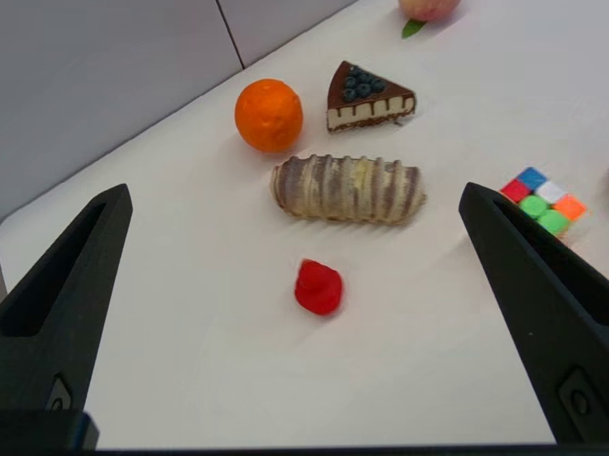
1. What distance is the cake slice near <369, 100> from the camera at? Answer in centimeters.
46.2cm, roughly.
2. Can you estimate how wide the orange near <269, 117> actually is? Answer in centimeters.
It measures about 7.2cm.
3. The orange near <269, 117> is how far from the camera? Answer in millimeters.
The depth is 458mm.
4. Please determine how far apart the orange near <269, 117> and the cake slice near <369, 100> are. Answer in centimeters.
Straight line: 10.7cm.
